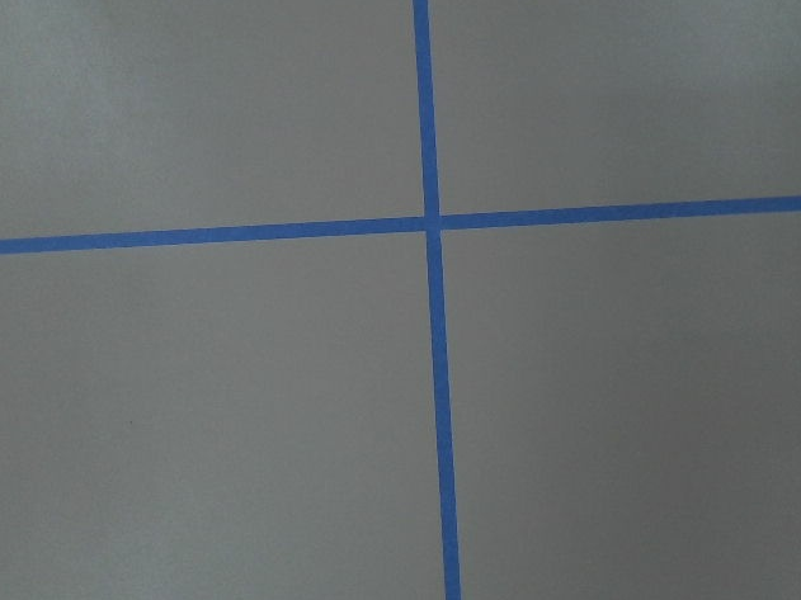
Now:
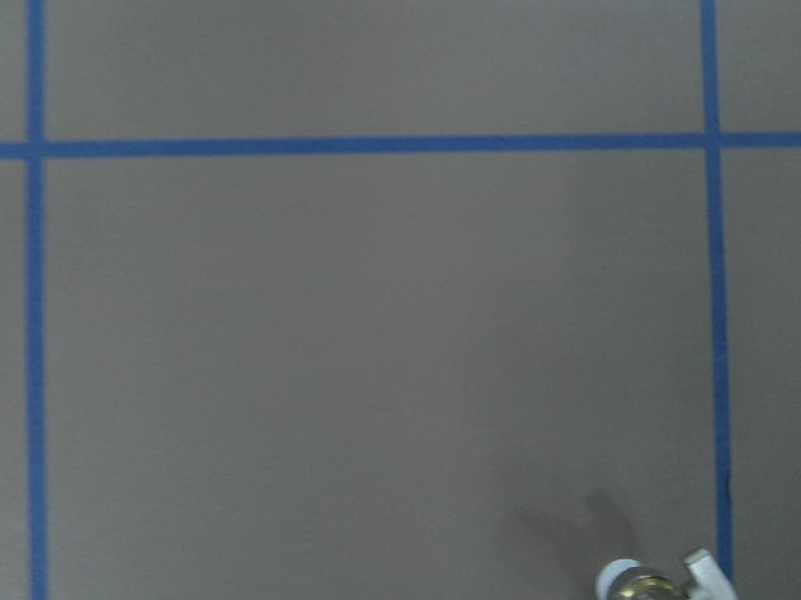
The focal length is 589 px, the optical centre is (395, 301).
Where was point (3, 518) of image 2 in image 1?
[412, 541]
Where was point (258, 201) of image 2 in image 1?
[622, 261]
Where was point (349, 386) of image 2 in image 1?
[710, 425]
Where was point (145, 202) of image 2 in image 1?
[525, 265]
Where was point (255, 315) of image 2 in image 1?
[624, 362]
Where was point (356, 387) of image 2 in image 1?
[716, 426]
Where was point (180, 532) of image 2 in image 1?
[564, 556]
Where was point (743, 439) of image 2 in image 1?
out of view
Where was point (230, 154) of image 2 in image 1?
[597, 221]
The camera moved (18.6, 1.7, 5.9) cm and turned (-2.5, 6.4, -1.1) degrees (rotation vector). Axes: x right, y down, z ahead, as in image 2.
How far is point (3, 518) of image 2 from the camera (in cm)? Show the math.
Match in image 1: (412, 541)
Lens distortion: small
Corrected for the turn = (412, 541) rotated by (2.5, -6.4, 1.1) degrees = (342, 512)
Disparity in x = 342 - 3 = 339 px
Pixels from centre = 342 - 395 = -53 px
Depth = (focal length * move right - pixels from centre * move ahead) / disparity = (589 * 18.6 - (-53) * 5.9) / 339 = (10955.4 - (-312.7)) / 339 = 11268.1 / 339 = 33.2 cm
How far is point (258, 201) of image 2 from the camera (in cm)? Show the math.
Match in image 1: (622, 261)
Lens distortion: small
Corrected for the turn = (622, 261) rotated by (2.5, -6.4, 1.1) degrees = (551, 241)
Disparity in x = 551 - 258 = 293 px
Pixels from centre = 551 - 395 = 156 px
Depth = (focal length * move right - pixels from centre * move ahead) / disparity = (589 * 18.6 - 156 * 5.9) / 293 = (10955.4 - 920.4) / 293 = 10035 / 293 = 34.2 cm
